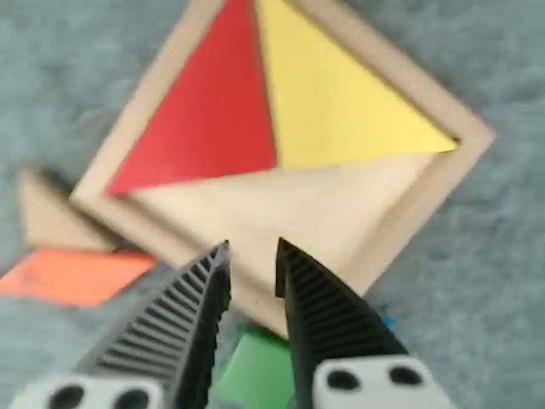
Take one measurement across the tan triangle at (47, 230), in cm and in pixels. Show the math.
Real size: about 2.3 cm
Edge pixels: (32, 246), (70, 206)
Size in pixels = sqrt((70 - 32)^2 + (246 - 206)^2) = 55 px
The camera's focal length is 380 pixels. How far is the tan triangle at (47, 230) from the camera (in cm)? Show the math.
Distance from the camera = focal length * real size / size in pixels = 380 * 2.3 / 55 = 15.9 cm
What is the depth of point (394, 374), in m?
0.075
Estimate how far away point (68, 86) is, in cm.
15.5
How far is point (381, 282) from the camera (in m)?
0.176
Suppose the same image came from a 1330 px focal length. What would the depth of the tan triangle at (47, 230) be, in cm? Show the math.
Distance from the camera = focal length * real size / size in pixels = 1330 * 2.3 / 55 = 55.6 cm
